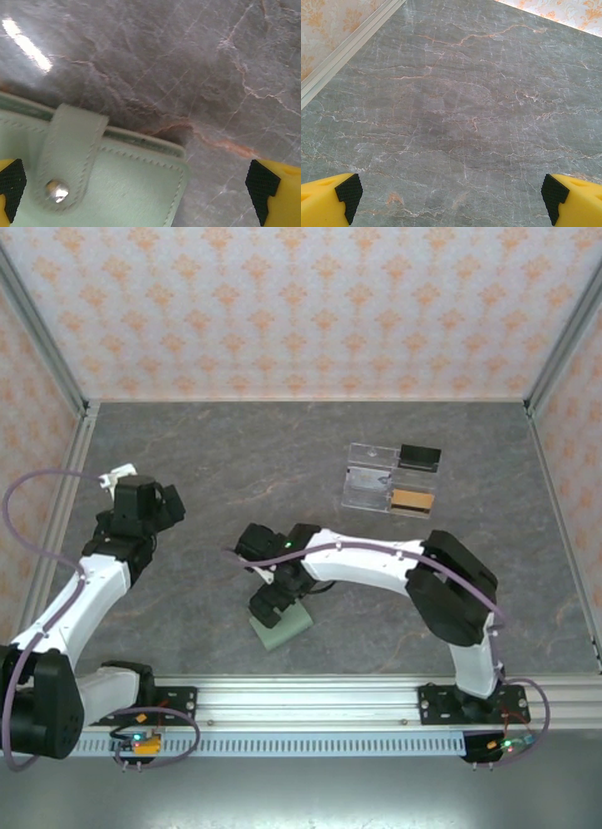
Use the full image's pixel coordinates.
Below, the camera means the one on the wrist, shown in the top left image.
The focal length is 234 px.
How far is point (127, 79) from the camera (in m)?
0.109
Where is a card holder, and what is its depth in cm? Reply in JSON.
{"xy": [126, 180], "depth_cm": 10.4}
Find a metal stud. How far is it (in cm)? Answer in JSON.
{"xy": [57, 190], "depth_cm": 10.2}
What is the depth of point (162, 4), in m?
0.100
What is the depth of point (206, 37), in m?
0.103
